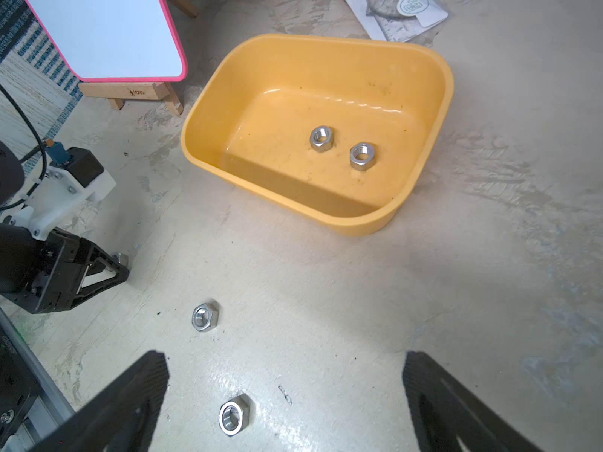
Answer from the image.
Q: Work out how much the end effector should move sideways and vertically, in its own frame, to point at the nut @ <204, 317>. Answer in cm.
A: Left: 8.8 cm, down: 11.8 cm
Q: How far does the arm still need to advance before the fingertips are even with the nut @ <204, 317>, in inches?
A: 5.5 in
